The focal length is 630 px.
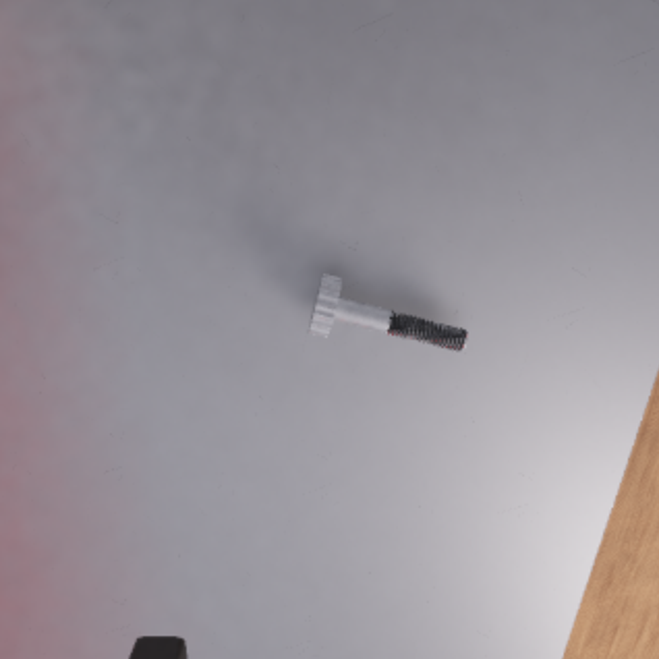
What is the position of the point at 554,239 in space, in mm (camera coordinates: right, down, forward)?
(143, -55, 414)

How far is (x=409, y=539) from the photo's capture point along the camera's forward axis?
0.474m

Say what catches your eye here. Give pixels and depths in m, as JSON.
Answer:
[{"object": "bolt", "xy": [378, 318], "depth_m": 0.400}]

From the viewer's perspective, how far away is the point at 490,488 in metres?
0.462

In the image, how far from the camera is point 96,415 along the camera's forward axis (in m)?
0.446

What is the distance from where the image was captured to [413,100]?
15.48 inches

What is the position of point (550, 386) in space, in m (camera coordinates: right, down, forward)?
(0.154, 0.041, 0.441)

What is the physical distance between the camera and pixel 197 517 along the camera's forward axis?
1.537 feet

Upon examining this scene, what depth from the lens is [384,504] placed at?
466 mm

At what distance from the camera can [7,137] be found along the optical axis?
1.305 feet

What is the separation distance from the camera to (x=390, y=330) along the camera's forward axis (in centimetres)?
40.5
